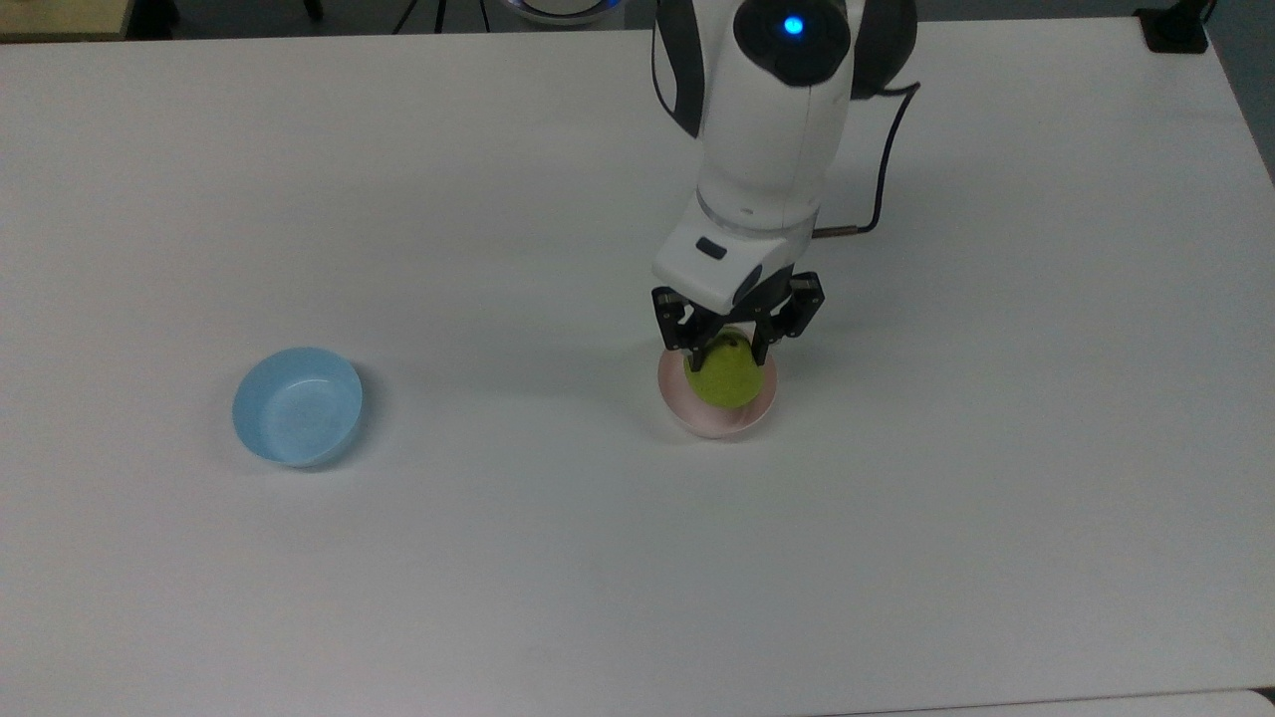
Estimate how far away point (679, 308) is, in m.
0.72
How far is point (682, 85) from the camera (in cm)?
57.4
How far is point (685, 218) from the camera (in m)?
0.62
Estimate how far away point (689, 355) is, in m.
0.78
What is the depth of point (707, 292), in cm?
59.7
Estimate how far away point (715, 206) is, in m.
0.60
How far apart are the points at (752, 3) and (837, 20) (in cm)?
5.1
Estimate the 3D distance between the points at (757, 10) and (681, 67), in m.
0.07
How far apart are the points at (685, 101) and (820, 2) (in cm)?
10.5
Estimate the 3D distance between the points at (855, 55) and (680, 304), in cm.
23.0
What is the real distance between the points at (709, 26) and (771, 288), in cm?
19.8
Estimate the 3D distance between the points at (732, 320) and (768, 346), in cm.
6.6
